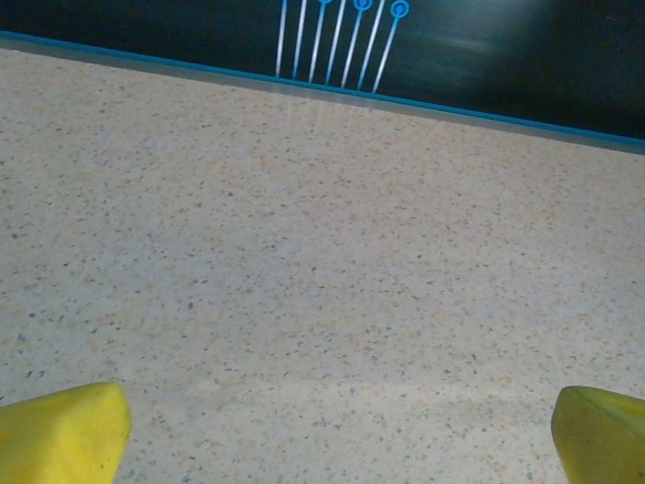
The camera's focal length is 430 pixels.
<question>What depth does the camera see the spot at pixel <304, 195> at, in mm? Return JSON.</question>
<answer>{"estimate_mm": 379}</answer>
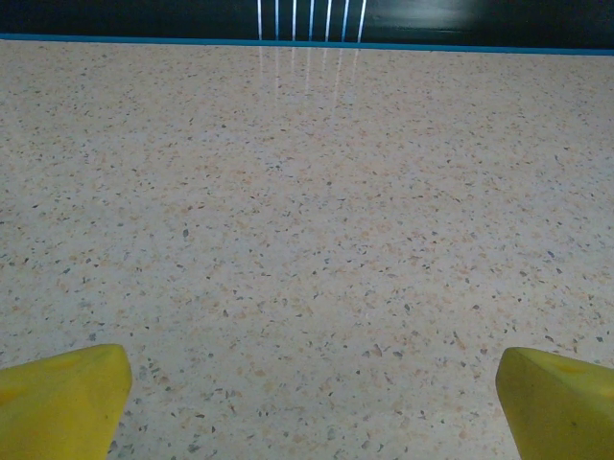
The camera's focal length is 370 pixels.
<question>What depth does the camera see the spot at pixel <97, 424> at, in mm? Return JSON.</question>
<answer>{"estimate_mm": 82}</answer>
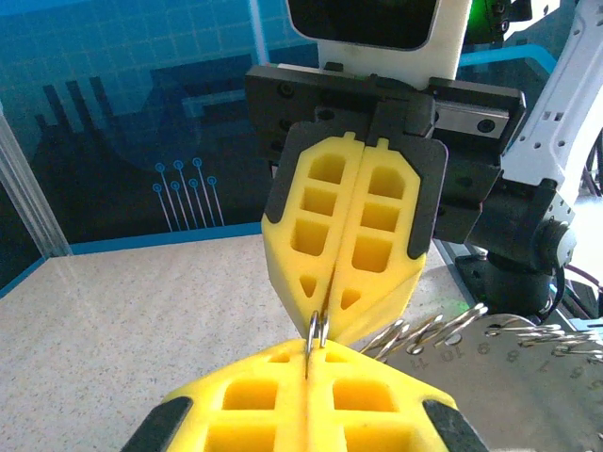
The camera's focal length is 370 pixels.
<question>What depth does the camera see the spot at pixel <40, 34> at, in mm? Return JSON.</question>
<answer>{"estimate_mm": 586}</answer>
